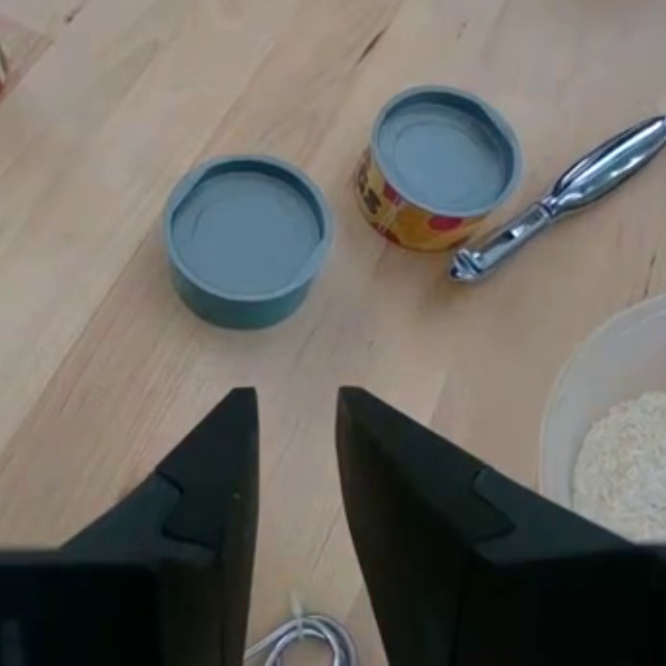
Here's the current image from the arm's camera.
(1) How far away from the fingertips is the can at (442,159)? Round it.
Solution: roughly 19 centimeters
